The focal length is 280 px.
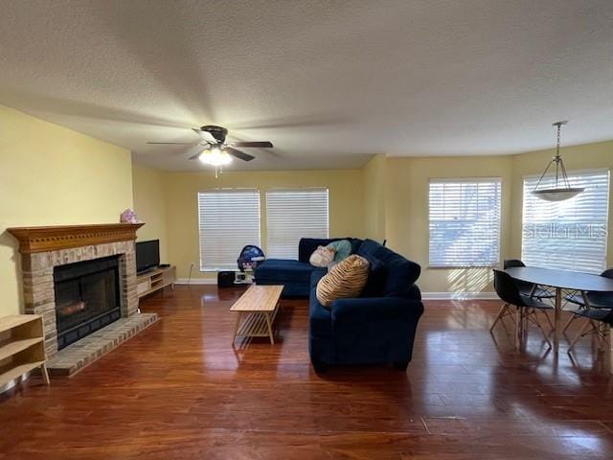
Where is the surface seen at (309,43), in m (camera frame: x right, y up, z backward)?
(0.02, 1.04, -1.57)

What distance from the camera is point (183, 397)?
7.41 feet

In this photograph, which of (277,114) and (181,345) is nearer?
(277,114)

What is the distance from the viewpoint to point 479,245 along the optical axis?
4789mm

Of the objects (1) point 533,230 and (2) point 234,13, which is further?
(1) point 533,230

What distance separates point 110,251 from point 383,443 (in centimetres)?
365

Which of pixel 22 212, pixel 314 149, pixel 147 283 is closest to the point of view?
pixel 22 212

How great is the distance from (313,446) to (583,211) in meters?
4.70

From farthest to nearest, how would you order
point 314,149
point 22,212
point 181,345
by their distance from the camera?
point 314,149 > point 181,345 > point 22,212

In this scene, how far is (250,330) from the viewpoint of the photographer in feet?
11.1

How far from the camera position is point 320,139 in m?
3.49

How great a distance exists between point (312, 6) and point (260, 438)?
2487mm

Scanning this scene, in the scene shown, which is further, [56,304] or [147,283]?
[147,283]

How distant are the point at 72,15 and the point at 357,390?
2993 mm

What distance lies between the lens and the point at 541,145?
3.95 metres

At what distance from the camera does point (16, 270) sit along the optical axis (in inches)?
100

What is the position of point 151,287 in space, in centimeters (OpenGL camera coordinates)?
(-276, -102, -502)

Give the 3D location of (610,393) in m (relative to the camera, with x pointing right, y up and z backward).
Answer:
(2.46, -1.32, -2.27)

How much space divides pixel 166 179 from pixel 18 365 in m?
4.19

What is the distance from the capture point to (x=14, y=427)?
1950 mm

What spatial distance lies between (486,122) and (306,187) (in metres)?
3.48

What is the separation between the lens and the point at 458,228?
478 cm

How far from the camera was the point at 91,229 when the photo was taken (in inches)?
127
